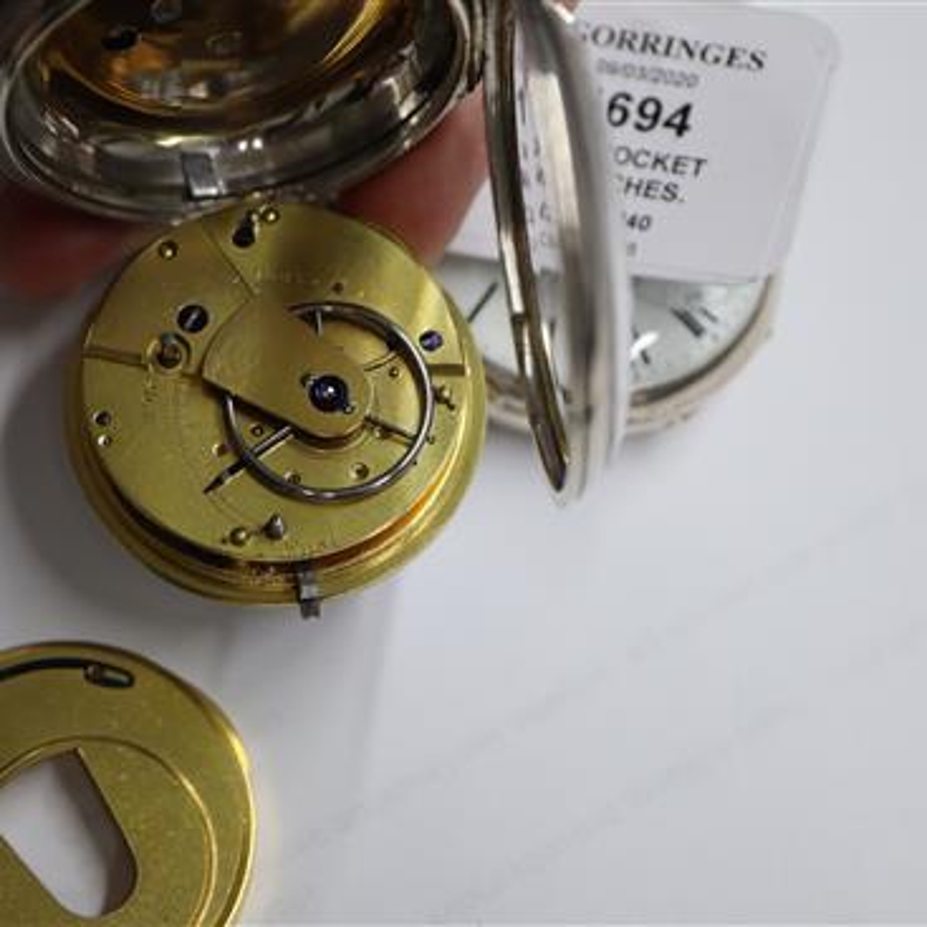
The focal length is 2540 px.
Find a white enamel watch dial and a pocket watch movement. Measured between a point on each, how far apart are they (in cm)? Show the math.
White enamel watch dial: at (660, 339), depth ~ 31.3 cm
Pocket watch movement: at (276, 405), depth ~ 29.0 cm
Gap in the image plane ~ 4.8 cm
Depth gap = 31.3 - 29.0 = 2.3 cm
Straight-line distance = sqrt(gap in the image plane**2 + depth gap**2) = sqrt(4.8**2 + 2.3**2) = 5.3 cm
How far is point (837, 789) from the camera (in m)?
0.305
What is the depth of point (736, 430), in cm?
32.0
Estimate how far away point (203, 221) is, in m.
0.303
